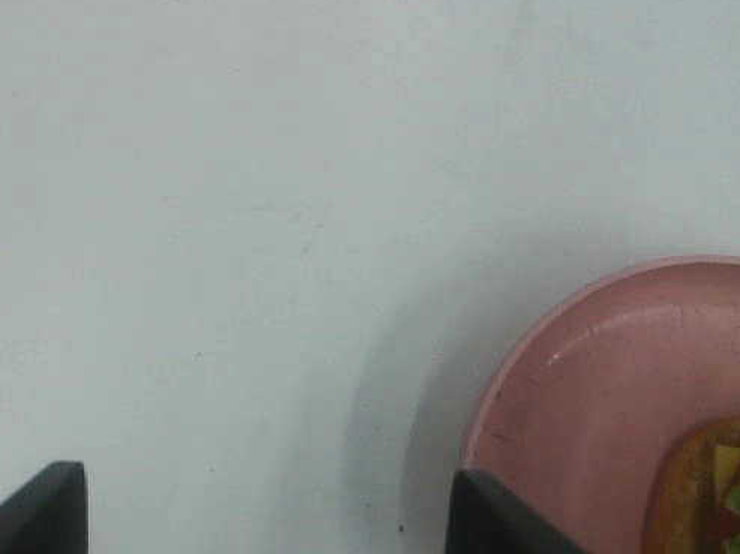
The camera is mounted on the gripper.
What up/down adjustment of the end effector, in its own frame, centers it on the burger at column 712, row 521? 75 mm down in the wrist view.
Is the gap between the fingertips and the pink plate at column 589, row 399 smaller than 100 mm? no
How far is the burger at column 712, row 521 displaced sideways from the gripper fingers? Something like 143 mm right.
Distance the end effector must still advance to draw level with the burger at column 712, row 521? Something like 101 mm.
